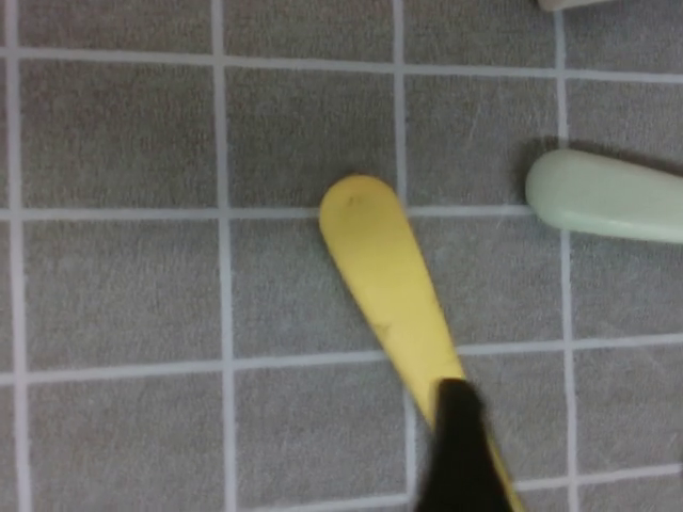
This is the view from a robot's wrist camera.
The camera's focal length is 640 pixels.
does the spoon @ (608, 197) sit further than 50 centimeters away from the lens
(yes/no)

no

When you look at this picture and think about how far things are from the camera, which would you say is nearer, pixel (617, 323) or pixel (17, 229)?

pixel (17, 229)

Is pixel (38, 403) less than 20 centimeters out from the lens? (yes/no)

yes

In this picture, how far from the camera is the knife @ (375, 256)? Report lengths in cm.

about 17.6 centimeters

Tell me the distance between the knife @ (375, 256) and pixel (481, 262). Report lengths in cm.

about 3.9 centimeters

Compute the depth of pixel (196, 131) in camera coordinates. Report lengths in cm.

about 18.0 centimeters

